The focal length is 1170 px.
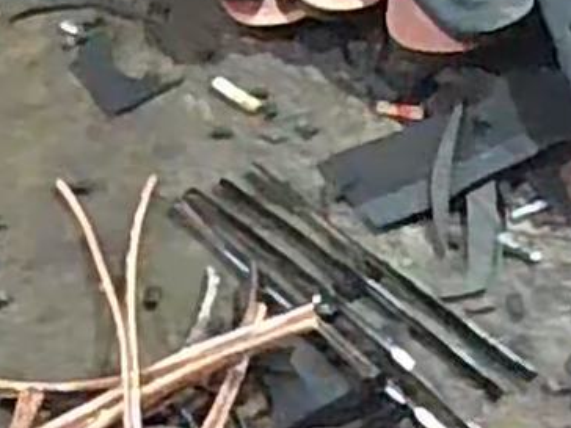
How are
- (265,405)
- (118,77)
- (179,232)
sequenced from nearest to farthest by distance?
(265,405) < (179,232) < (118,77)

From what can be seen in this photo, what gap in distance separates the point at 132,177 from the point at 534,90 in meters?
0.28

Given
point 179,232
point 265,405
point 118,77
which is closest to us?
point 265,405

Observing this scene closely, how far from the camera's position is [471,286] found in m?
0.73

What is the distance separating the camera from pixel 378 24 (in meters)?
0.84

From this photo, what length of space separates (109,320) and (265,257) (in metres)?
0.10

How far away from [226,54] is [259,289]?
0.20 meters

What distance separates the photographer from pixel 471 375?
0.70 meters

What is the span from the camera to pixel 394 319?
0.71 metres

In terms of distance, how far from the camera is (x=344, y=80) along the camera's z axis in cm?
82.6

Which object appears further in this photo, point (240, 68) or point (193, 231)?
point (240, 68)

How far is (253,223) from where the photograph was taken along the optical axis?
748 mm

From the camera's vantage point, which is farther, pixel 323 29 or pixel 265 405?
pixel 323 29

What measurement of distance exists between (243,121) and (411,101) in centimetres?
11.7

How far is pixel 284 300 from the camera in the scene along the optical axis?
2.331 ft

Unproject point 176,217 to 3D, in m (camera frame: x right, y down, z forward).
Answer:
(-0.070, 0.002, 0.747)

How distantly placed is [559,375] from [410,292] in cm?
10.0

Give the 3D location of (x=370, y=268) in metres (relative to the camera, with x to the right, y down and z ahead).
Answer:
(0.053, 0.034, 0.733)

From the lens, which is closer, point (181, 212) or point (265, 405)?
point (265, 405)

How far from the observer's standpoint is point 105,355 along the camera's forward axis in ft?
2.26

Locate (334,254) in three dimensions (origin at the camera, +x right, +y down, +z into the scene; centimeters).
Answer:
(3.1, 2.5, 73.7)

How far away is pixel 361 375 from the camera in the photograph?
2.251 ft

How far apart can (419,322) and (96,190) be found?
0.733 feet
